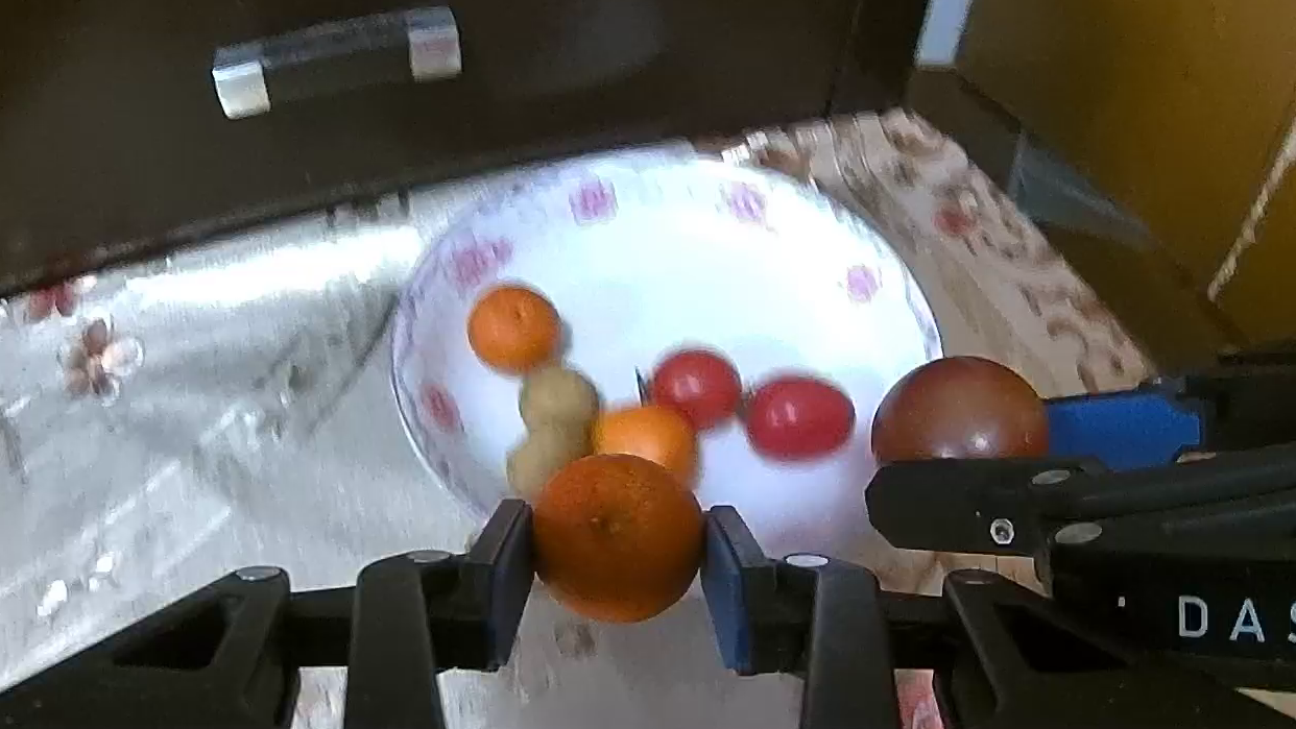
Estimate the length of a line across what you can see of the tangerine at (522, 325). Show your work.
Actual size ≈ 3.1 cm
Edge pixels: (471, 348), (557, 310)
Apparent size = √((557 − 471)² + (348 − 310)²) = 94 px
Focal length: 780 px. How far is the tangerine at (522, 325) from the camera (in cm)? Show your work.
Distance = focal length × actual size / apparent size = 780 × 3.1 / 94 = 25.7 cm
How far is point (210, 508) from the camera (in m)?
0.233
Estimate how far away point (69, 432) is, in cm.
24.2
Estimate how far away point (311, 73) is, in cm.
25.1
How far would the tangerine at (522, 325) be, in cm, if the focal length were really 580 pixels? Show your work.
Distance = focal length × actual size / apparent size = 580 × 3.1 / 94 = 19.1 cm
